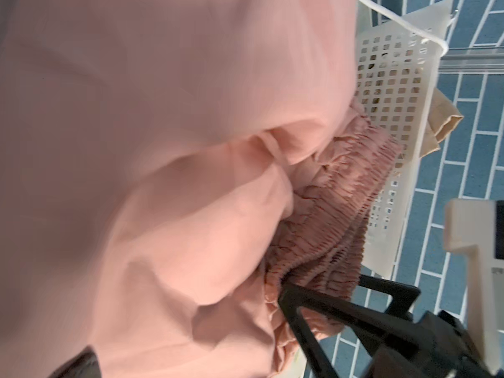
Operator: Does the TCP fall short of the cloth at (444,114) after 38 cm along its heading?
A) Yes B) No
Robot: B
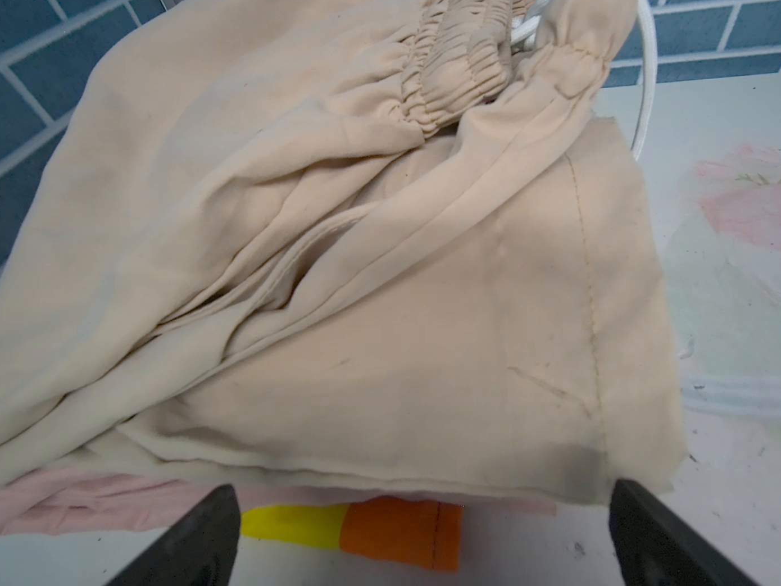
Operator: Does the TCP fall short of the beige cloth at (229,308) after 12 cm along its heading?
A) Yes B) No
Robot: B
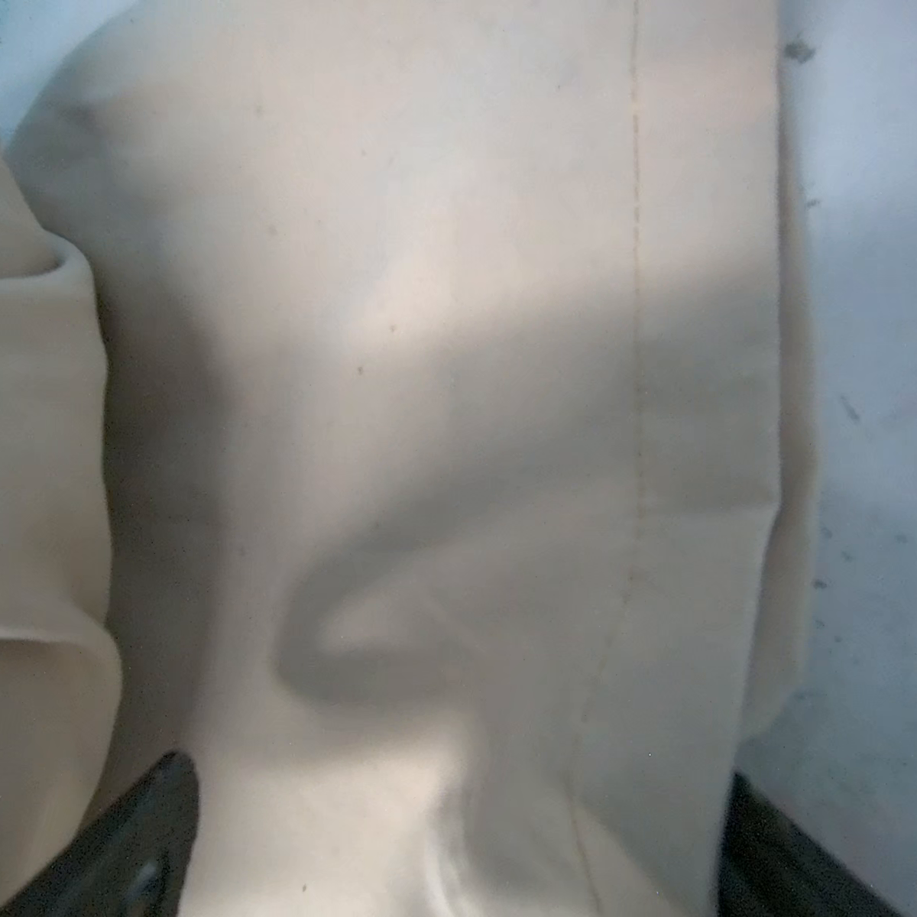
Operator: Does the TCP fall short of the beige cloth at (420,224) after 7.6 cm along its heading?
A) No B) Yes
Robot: A
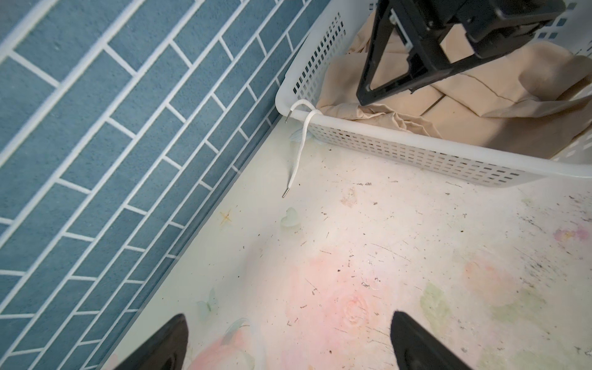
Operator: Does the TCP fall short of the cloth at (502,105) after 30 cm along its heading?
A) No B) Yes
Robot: A
